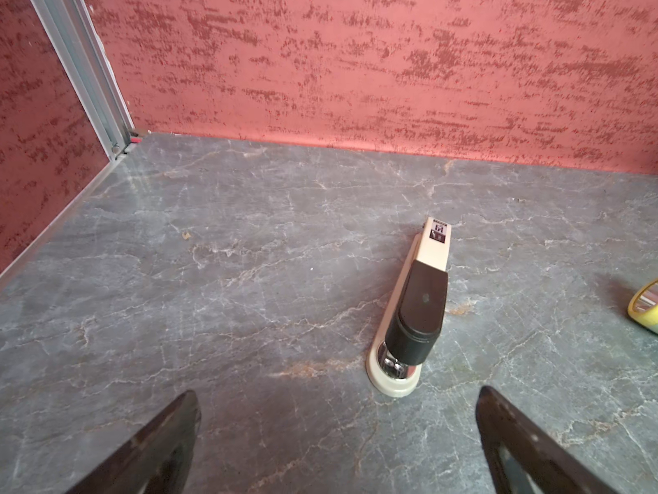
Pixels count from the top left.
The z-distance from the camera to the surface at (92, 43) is 34.1 centimetres.
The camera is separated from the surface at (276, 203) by 31.0 centimetres.
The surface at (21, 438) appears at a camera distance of 15.9 centimetres.
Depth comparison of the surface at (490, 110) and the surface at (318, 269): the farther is the surface at (490, 110).
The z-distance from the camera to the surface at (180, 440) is 8.6 centimetres.
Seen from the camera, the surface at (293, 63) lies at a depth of 36.1 centimetres.
